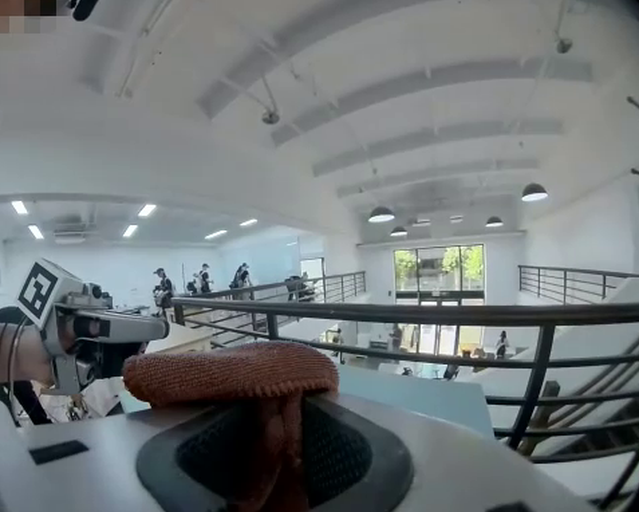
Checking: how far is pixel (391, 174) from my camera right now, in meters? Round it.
5.35
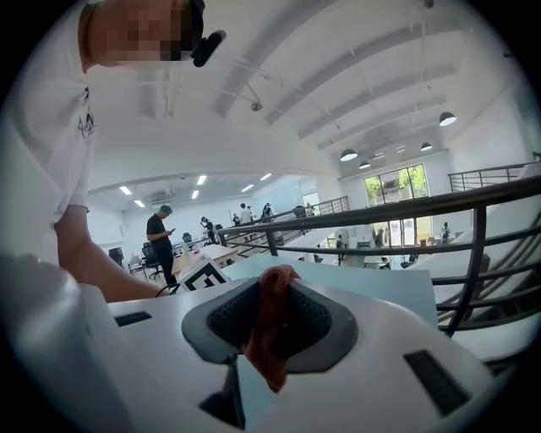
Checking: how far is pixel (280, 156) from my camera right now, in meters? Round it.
3.71
